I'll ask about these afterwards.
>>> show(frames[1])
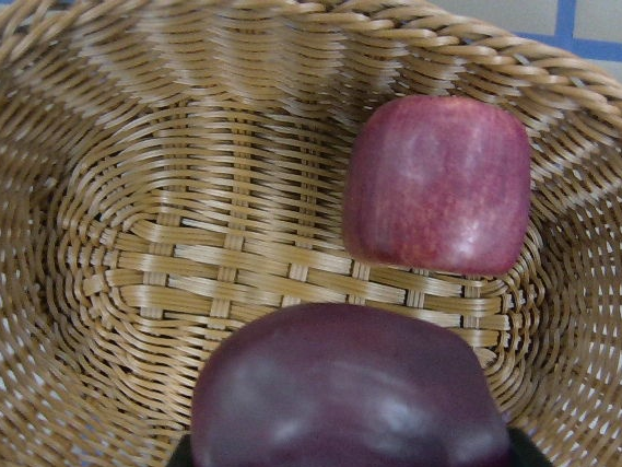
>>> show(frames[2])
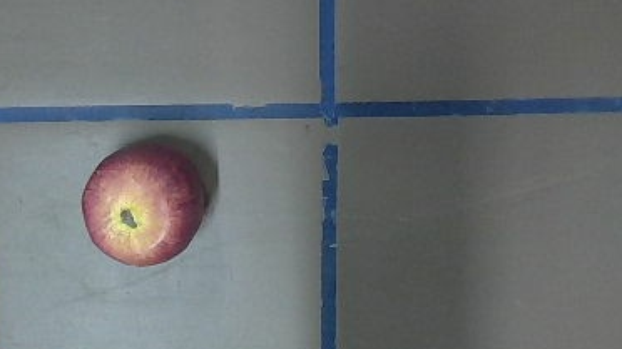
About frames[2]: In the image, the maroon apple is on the left.
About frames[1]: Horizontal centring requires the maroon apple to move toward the left.
